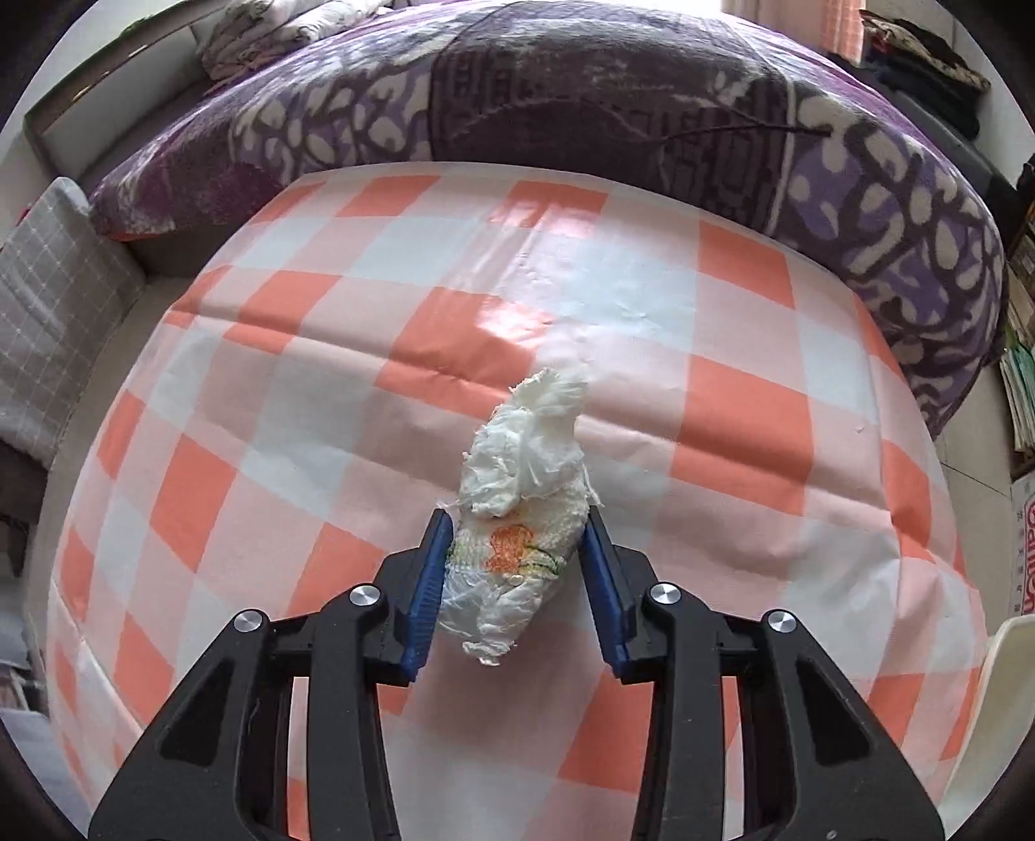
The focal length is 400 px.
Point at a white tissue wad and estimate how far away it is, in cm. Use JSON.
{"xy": [526, 495], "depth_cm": 10.6}
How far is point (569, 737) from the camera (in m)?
0.099
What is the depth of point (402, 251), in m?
0.189
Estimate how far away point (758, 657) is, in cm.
6.0
